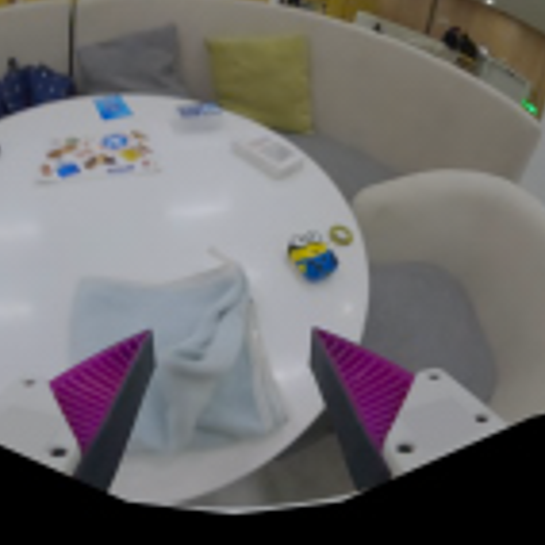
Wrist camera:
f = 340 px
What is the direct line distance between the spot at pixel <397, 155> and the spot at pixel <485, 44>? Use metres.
About 7.81m.
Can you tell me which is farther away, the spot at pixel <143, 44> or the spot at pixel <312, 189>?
The spot at pixel <143, 44>.
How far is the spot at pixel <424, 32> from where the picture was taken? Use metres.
About 6.28m.
